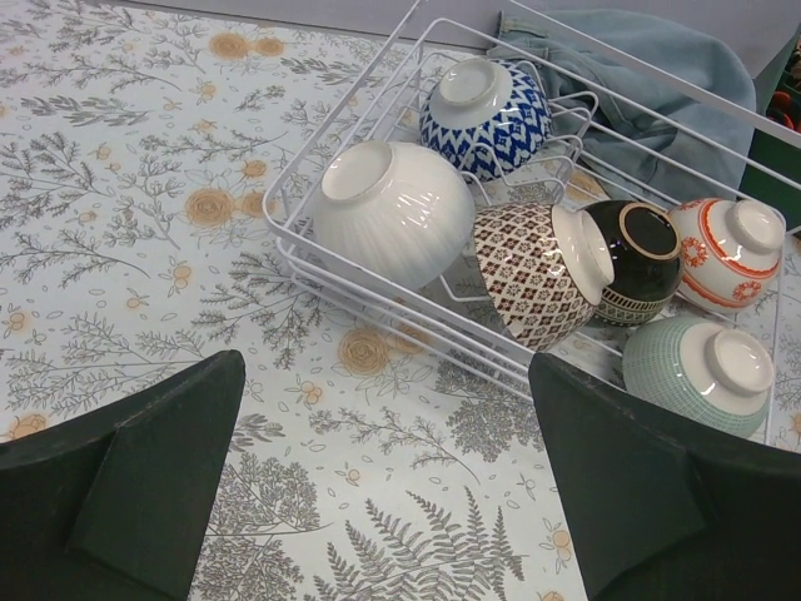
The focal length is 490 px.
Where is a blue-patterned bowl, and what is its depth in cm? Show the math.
Location: (488, 103)
Edge pixels: (438, 83), (535, 150)
Apparent span = √((535 − 438)² + (150 − 83)²) = 118 px
Physical span ≈ 9.5 cm
Distance = focal length × physical span / apparent span = 490 × 9.5 / 118 = 39.4 cm
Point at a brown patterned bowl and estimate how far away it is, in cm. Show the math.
Location: (543, 257)
Edge pixels: (523, 204), (571, 332)
Apparent span = √((571 − 523)² + (332 − 204)²) = 137 px
Physical span ≈ 9.1 cm
Distance = focal length × physical span / apparent span = 490 × 9.1 / 137 = 32.5 cm
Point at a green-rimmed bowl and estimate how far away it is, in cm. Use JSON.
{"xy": [707, 372], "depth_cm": 34.3}
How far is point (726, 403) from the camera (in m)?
0.34
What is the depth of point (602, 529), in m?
0.10
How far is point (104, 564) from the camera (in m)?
0.08
